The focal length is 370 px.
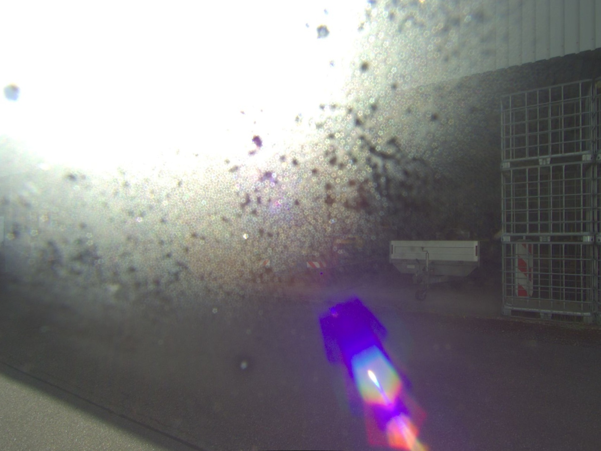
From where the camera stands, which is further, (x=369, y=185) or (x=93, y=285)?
(x=369, y=185)

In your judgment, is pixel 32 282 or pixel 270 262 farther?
pixel 32 282

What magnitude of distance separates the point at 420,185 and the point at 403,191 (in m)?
1.02

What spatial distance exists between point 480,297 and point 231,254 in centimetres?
676

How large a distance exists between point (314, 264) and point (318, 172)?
1188 cm

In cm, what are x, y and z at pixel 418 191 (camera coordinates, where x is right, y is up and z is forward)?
(663, 187, 2084)

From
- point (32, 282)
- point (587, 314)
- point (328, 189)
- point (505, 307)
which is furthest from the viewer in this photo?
point (328, 189)

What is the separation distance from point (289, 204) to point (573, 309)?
25.9ft

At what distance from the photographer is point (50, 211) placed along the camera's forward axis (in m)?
18.2

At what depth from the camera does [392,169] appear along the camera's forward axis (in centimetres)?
1862

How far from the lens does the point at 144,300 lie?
8043mm

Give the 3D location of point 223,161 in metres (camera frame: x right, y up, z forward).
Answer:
(-3.32, 2.66, 15.93)

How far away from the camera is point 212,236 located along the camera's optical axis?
1094 cm

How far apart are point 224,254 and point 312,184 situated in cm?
1240

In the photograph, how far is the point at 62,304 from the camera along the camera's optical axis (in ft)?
25.3

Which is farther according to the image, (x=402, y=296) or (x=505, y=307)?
(x=402, y=296)

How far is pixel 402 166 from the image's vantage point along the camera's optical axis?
59.5 feet

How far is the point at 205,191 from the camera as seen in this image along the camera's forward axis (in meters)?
27.3

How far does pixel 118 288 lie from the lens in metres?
9.82

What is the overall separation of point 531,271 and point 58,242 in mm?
16818

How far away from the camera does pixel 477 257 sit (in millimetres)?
7662

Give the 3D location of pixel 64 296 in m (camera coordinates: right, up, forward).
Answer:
(-5.53, -1.60, 8.61)

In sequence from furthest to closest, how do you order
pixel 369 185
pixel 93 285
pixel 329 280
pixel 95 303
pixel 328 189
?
1. pixel 328 189
2. pixel 369 185
3. pixel 93 285
4. pixel 329 280
5. pixel 95 303
